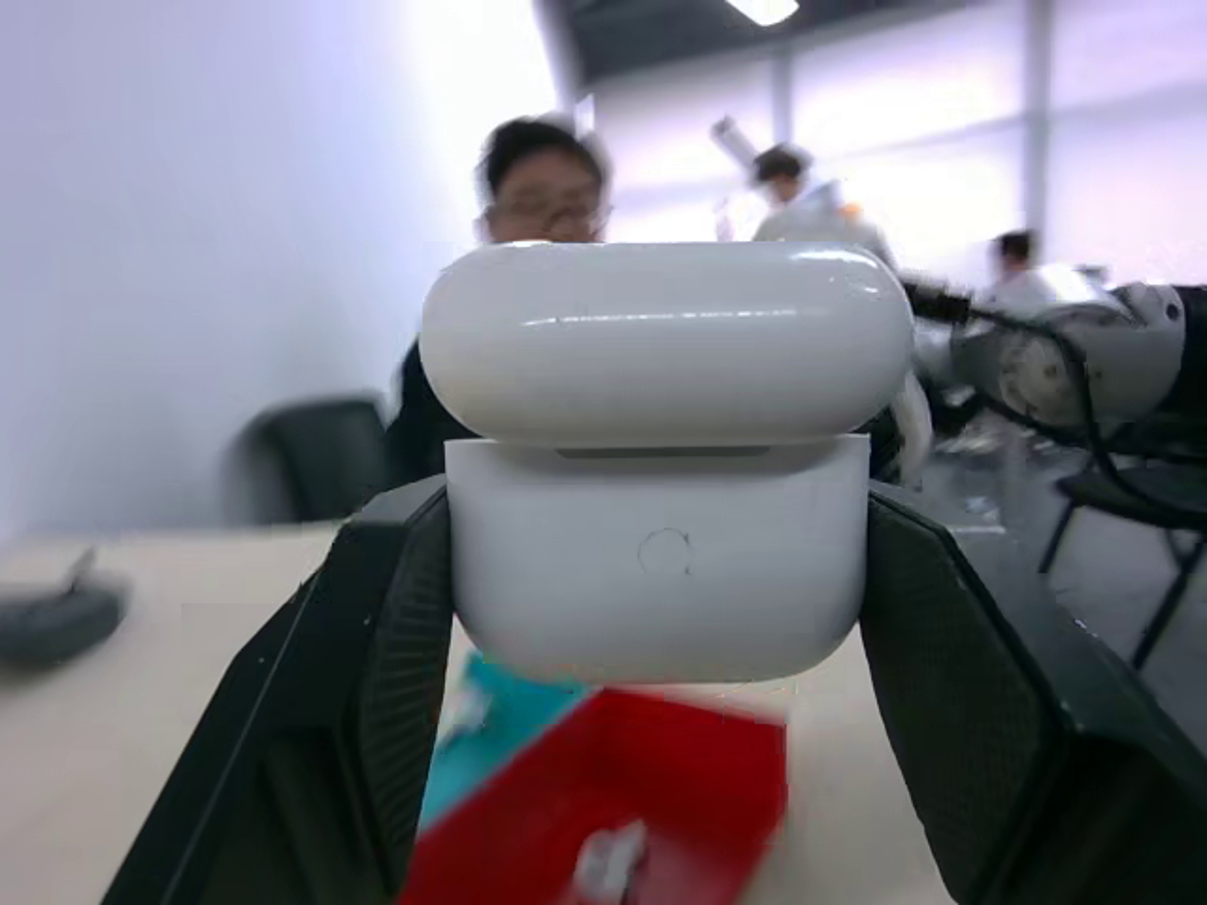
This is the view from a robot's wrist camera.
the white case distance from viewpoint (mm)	86
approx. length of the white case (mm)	49
